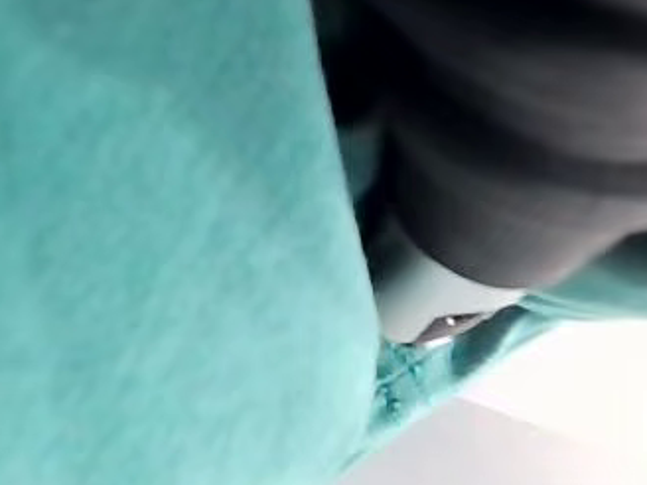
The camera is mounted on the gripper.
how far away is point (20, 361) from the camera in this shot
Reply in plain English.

Roughly 2.2 inches from the viewpoint.

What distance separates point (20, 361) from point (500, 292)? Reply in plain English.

Just about 2.3 inches.

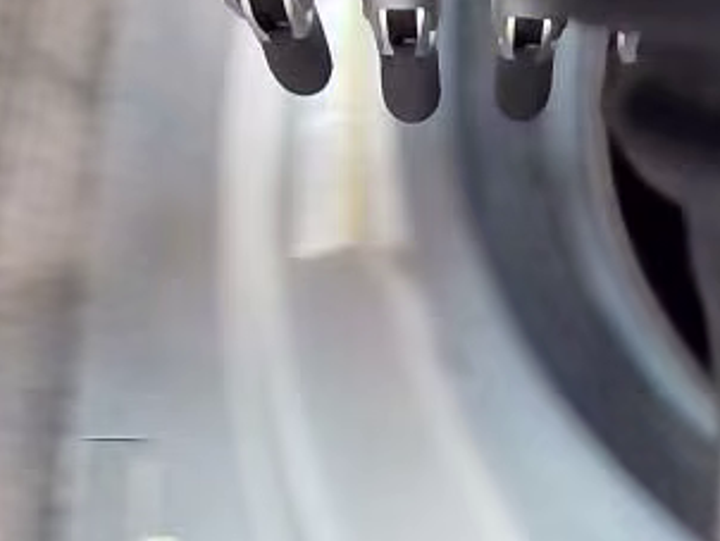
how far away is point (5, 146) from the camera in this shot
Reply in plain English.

Roughly 15.2 inches from the viewpoint.

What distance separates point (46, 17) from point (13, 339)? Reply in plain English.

Just about 6.6 inches.

